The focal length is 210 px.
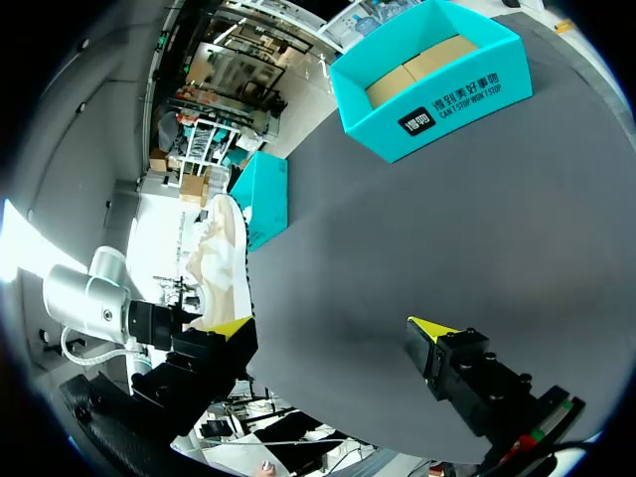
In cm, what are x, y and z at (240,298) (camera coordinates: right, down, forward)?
(-15.9, 9.4, 33.3)

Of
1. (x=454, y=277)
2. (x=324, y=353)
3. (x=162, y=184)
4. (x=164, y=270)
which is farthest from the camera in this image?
(x=162, y=184)

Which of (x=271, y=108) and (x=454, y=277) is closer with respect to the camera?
(x=454, y=277)

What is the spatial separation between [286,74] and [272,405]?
19.640 feet

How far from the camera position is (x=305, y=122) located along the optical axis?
2.413m

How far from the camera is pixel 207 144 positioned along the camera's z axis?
2.977 metres

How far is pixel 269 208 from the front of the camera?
2.241 feet

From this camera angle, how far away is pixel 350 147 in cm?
52.1

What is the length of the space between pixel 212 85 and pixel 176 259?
417.8cm

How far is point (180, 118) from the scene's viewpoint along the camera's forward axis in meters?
2.174

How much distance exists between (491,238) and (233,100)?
3.844m

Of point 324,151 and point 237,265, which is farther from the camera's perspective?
point 324,151

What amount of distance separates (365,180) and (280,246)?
41.0 centimetres

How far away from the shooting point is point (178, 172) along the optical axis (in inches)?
153.18

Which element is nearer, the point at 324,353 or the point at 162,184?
the point at 324,353

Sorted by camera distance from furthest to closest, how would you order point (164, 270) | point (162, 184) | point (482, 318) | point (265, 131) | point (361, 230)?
point (162, 184), point (164, 270), point (265, 131), point (361, 230), point (482, 318)

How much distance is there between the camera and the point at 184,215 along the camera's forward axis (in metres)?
3.683

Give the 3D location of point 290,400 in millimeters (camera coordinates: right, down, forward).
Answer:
(-154, 584, 610)

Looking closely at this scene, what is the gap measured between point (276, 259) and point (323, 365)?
414mm

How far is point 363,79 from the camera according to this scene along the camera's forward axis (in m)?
0.446

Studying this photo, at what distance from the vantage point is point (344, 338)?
45.9 cm

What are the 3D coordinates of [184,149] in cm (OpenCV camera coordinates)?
(-275.0, -177.6, 287.4)

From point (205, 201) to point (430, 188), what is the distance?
2.990m
